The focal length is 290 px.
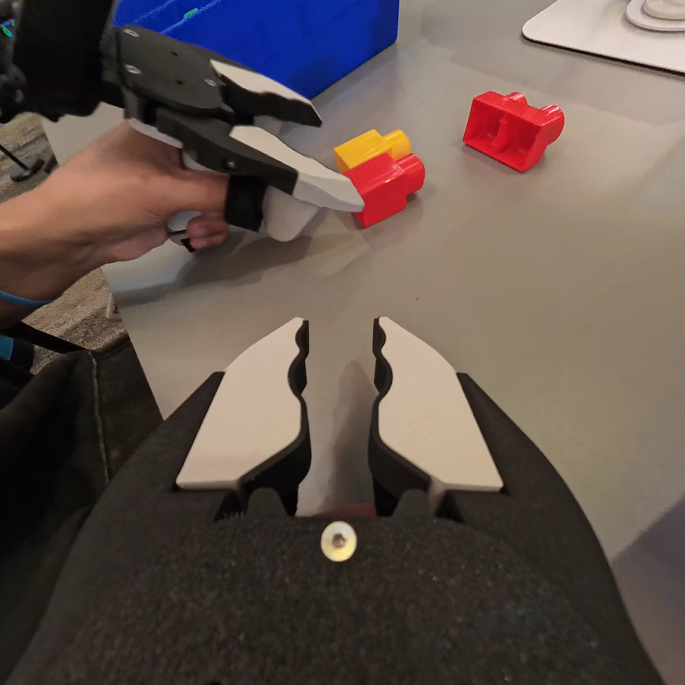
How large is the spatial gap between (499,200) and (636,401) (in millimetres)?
159

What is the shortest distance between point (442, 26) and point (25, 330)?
31.94 inches

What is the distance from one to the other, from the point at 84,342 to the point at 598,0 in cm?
170.6

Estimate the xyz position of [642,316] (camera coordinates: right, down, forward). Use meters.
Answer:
(0.170, -0.015, 0.163)

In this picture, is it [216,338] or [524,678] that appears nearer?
[524,678]

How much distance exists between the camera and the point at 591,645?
0.039 metres

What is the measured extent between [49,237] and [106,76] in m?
0.096

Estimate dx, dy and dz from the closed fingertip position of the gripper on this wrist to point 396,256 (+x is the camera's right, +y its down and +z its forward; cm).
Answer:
(4.1, -5.5, 7.3)

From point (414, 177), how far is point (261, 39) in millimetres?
207

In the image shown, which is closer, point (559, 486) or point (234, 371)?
point (559, 486)

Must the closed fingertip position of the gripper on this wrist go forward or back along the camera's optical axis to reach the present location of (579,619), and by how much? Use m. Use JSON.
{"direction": "back", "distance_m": 0.102}

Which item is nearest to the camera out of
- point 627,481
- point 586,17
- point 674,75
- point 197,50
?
point 627,481

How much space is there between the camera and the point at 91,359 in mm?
322

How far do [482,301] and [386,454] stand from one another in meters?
0.152

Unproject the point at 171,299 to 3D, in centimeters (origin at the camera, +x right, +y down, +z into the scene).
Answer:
(-14.4, -3.6, 24.2)

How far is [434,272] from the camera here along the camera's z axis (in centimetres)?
20.3

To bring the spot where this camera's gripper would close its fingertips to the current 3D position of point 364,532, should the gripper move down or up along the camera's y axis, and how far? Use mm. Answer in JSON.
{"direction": "down", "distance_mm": 43}

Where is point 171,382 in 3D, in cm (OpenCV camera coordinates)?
(-12.3, 2.9, 20.6)

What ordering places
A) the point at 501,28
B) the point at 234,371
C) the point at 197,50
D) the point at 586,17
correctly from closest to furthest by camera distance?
the point at 234,371 < the point at 197,50 < the point at 586,17 < the point at 501,28

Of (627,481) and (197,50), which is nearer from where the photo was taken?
(627,481)

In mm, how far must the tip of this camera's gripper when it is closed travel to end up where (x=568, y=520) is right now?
108

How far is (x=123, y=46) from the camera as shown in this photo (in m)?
0.145

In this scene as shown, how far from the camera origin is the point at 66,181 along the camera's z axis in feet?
0.547

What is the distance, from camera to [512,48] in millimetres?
302

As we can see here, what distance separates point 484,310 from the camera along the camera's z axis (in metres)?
0.184

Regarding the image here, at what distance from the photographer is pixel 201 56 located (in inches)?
6.96

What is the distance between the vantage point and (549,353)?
16.5 cm
